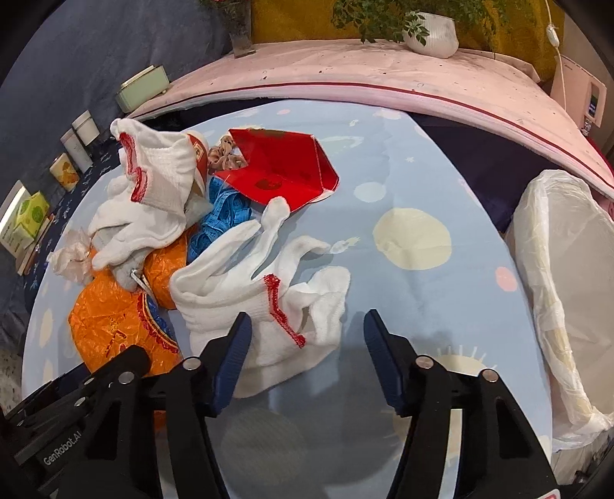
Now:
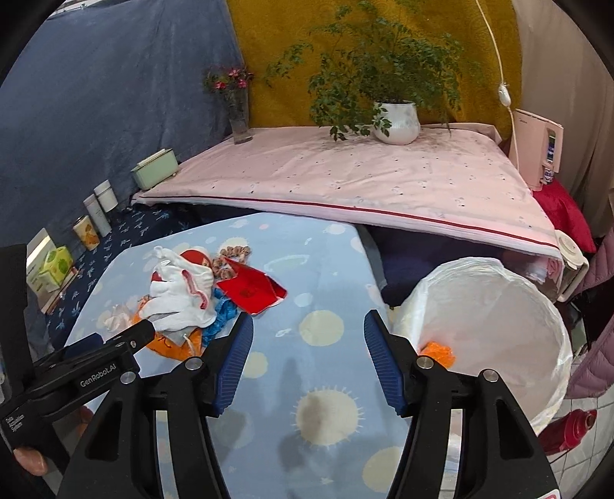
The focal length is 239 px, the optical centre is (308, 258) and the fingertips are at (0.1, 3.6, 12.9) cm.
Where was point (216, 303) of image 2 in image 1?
[214, 201]
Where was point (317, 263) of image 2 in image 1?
[378, 146]
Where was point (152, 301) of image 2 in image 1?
[101, 207]
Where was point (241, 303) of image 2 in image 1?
[259, 197]
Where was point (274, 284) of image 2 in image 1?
[323, 161]
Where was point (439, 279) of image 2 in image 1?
[546, 187]
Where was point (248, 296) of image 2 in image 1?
[271, 188]
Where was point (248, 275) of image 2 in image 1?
[271, 151]
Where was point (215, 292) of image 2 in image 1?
[212, 185]
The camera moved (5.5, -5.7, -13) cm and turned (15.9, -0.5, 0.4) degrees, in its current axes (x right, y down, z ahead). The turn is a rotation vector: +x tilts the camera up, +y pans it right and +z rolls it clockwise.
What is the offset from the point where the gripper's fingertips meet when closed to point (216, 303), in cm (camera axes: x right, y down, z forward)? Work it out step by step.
In image 1: (214, 201)
Lens distortion: too large to triangulate
Estimated depth ≈ 30.5 cm
Right of the camera ≈ -12.6 cm
Down from the camera ≈ 6.1 cm
Offset = (right, down, depth) − fingertips = (-12.6, 6.1, 30.5) − (0.1, 3.6, 12.9) = (-12.7, 2.5, 17.6) cm
Between the fingers? no
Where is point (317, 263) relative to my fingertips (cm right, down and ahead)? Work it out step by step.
In image 1: (378, 146)
Lens distortion: too large to triangulate
Estimated depth ≈ 35.7 cm
Right of the camera = (x − centre x) × depth / focal length = (317 − 308) × 35.7 / 239 = 1.3 cm
Down from the camera = (y − centre y) × depth / focal length = (263 − 258) × 35.7 / 239 = 0.7 cm
Offset = (right, down, depth) − fingertips = (1.3, 0.7, 35.7) − (0.1, 3.6, 12.9) = (1.2, -2.9, 22.8) cm
Between the fingers? no
